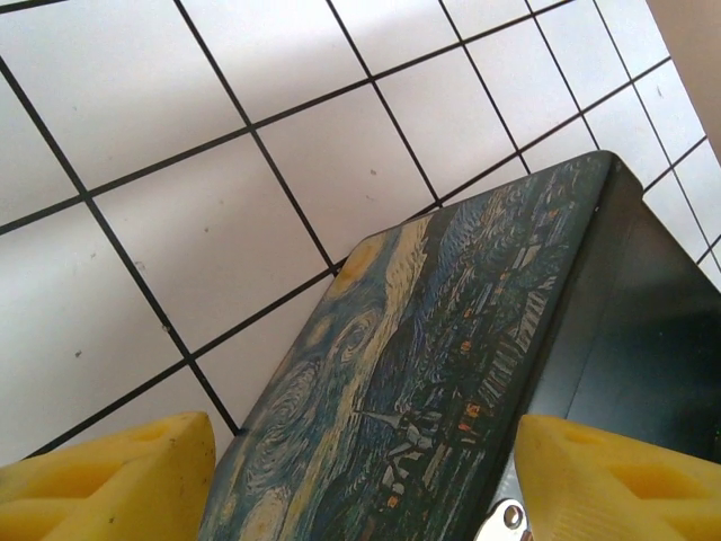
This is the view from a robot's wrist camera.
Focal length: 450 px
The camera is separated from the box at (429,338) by 15 cm.
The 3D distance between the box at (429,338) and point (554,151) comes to 31 cm.
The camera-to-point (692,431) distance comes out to 14 cm.
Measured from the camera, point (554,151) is 39 cm away.
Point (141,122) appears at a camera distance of 24 cm.
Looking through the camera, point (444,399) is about 12 cm away.
